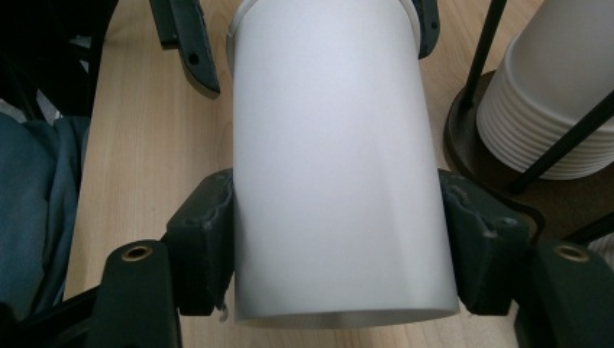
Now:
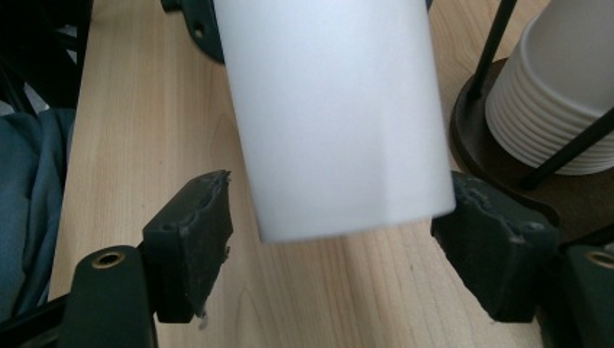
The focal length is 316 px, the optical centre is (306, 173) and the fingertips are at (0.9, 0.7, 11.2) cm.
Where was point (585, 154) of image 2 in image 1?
[566, 160]
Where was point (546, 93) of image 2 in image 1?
[528, 104]
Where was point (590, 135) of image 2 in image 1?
[567, 142]
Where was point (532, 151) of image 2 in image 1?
[519, 157]
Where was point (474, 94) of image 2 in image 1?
[466, 104]
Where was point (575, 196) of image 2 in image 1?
[560, 200]
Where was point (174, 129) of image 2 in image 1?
[183, 137]
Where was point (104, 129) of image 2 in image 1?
[117, 137]
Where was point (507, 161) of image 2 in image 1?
[496, 167]
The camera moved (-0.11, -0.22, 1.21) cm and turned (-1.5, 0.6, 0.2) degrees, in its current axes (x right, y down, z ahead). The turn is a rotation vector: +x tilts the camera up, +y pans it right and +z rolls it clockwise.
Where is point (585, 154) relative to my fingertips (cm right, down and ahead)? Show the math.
In image 1: (566, 160)
Lens distortion: small
Corrected for the turn = (566, 160) rotated by (1.5, -0.6, -0.2) degrees = (561, 151)
Disparity in x = 561 - 585 = -24 px
Pixels from centre = 561 - 306 = 255 px
Depth = (focal length × move right - pixels from centre × move ahead) / disparity = (316 × (-0.11) - 255 × 1.21) / (-24) = (-34.76 - 308.55) / (-24) = -343.31 / (-24) = 14.3 cm
Right of the camera ≈ 12.8 cm
Down from the camera ≈ -0.9 cm
Offset = (right, down, depth) - fingertips = (12.8, -0.9, 14.3) - (0.9, 0.7, 11.2) = (11.9, -1.6, 3.1) cm
Between the fingers? no
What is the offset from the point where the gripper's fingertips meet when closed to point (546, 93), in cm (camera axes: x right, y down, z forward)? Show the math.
In image 1: (528, 104)
Lens distortion: small
Corrected for the turn = (528, 104) rotated by (1.5, -0.6, -0.2) degrees = (524, 95)
Disparity in x = 524 - 546 = -22 px
Pixels from centre = 524 - 306 = 218 px
Depth = (focal length × move right - pixels from centre × move ahead) / disparity = (316 × (-0.11) - 218 × 1.21) / (-22) = (-34.76 - 263.78) / (-22) = -298.54 / (-22) = 13.6 cm
Right of the camera ≈ 10.5 cm
Down from the camera ≈ -3.5 cm
Offset = (right, down, depth) - fingertips = (10.5, -3.5, 13.6) - (0.9, 0.7, 11.2) = (9.6, -4.2, 2.4) cm
Between the fingers? no
